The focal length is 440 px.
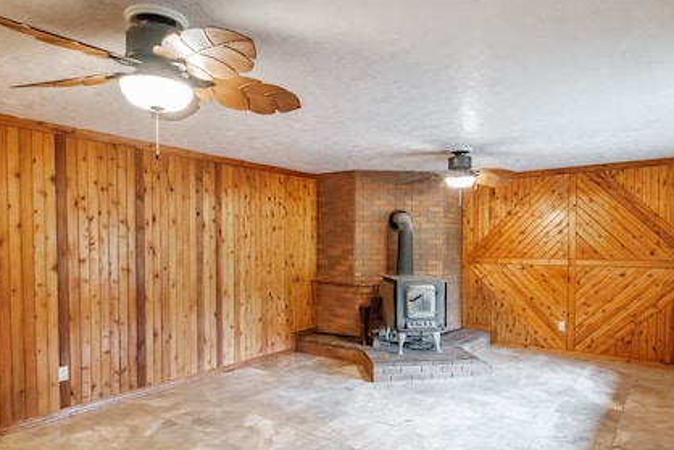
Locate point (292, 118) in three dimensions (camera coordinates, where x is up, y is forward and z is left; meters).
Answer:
(0.82, 3.55, 0.33)

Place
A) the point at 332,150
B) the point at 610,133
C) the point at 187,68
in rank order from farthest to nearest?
the point at 332,150 > the point at 610,133 > the point at 187,68

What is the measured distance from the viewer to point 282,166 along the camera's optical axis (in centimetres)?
566

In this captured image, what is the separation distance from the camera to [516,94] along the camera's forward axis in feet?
9.34

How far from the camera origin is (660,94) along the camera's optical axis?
9.17ft

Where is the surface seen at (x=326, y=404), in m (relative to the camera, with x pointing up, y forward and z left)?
(-1.64, 3.94, 0.08)

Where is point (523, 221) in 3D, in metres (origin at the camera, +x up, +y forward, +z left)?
(0.03, 5.88, -2.56)

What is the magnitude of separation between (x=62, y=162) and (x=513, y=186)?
515 cm

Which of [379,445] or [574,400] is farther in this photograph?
[574,400]

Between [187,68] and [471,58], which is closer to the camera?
[187,68]

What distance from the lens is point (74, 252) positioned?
4.00 m

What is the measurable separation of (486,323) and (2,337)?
17.7 feet

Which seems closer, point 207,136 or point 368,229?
point 207,136

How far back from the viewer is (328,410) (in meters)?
3.78

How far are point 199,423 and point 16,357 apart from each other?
4.96 feet

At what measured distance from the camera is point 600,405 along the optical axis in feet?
11.9

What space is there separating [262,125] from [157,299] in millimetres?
2099

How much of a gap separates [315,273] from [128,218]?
2.61m

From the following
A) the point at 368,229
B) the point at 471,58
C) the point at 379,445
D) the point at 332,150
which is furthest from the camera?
the point at 368,229

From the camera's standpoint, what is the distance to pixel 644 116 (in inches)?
129

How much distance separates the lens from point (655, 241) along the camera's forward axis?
492 centimetres

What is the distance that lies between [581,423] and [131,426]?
3573 mm

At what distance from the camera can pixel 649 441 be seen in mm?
2926
